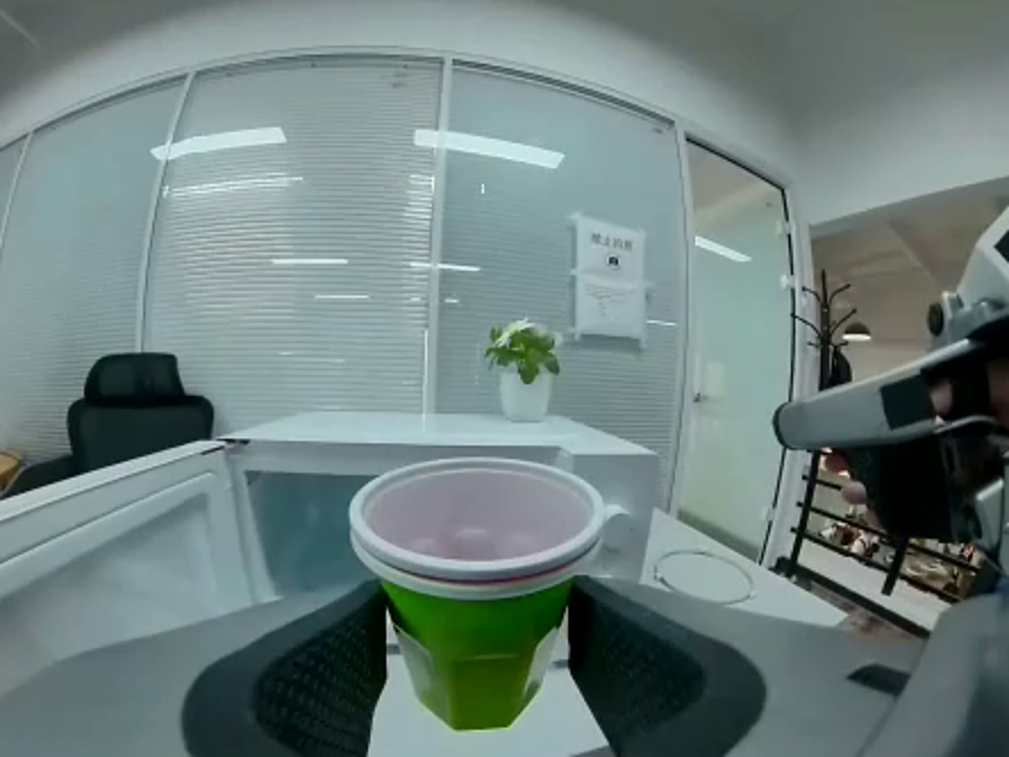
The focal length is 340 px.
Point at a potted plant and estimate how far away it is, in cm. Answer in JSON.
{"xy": [523, 348], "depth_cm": 47.3}
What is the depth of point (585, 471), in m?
0.31
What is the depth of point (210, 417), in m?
1.04
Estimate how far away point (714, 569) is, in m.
0.54
